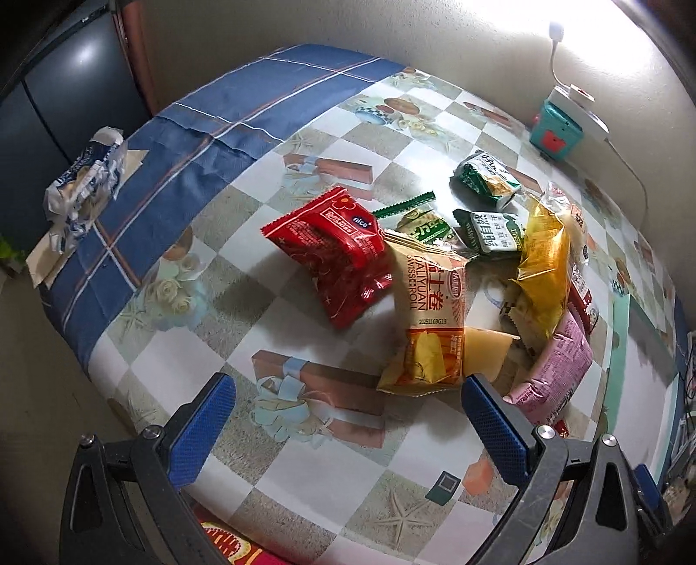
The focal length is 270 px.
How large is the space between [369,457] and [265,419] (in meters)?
0.08

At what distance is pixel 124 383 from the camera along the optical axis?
0.514ft

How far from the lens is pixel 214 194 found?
227 millimetres

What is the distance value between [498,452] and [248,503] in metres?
0.16

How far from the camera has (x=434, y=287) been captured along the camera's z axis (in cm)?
16.0

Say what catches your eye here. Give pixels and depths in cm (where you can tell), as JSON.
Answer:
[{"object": "red packet", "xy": [334, 252], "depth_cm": 17.4}, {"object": "Swiss roll packet", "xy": [433, 320], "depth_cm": 16.0}, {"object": "dark cabinet", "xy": [56, 99]}]

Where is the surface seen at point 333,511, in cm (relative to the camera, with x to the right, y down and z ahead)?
(-0.9, 14.6, 14.1)

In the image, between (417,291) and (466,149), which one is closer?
(417,291)

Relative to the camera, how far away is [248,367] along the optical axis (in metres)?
0.18

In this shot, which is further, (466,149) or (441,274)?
(466,149)

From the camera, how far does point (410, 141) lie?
0.906 feet

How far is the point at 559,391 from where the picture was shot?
0.479 ft

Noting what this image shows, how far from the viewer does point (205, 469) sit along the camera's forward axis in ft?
0.47

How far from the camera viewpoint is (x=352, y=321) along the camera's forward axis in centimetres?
19.5

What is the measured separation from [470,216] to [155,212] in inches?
12.25

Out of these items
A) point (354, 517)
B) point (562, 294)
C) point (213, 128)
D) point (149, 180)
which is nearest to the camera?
point (354, 517)

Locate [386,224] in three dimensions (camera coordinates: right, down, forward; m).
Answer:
(0.035, -0.065, 0.227)

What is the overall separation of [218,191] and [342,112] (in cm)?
19.4
